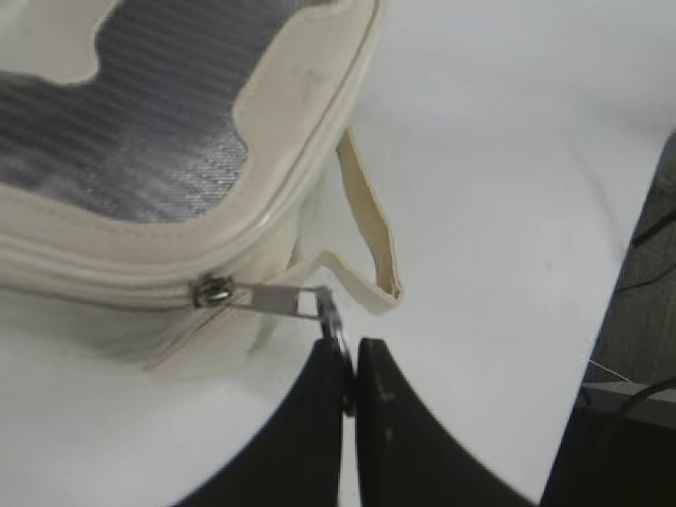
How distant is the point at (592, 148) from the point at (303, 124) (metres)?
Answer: I get 0.265 metres.
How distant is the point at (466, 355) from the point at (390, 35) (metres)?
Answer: I get 0.237 metres.
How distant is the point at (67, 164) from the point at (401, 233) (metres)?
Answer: I get 0.205 metres.
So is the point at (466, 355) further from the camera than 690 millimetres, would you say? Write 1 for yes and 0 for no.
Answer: 0
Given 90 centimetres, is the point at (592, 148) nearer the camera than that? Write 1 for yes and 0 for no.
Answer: 1
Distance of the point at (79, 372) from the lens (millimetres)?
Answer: It's 276 millimetres away.
